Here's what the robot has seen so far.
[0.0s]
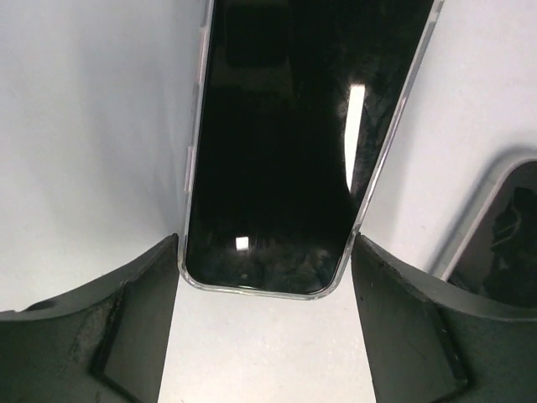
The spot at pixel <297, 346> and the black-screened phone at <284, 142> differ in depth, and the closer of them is the black-screened phone at <284, 142>.
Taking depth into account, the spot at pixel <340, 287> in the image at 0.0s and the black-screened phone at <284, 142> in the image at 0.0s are nine centimetres apart.
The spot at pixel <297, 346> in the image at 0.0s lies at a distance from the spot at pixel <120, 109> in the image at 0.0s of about sixteen centimetres.
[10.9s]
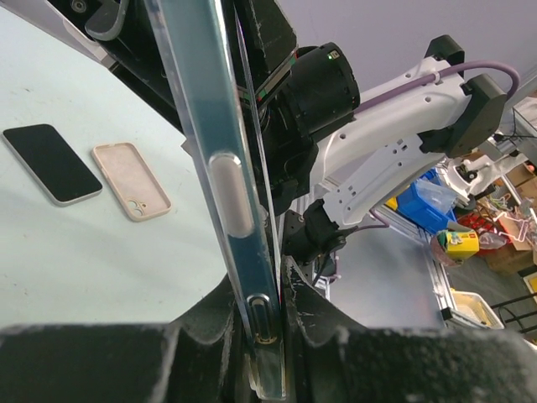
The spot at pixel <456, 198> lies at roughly one hundred twelve centimetres from the camera.
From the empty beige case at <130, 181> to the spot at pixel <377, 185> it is forty centimetres.
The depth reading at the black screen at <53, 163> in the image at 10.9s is forty-eight centimetres.
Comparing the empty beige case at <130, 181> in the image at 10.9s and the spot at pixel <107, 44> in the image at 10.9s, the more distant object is the empty beige case at <130, 181> in the image at 10.9s.
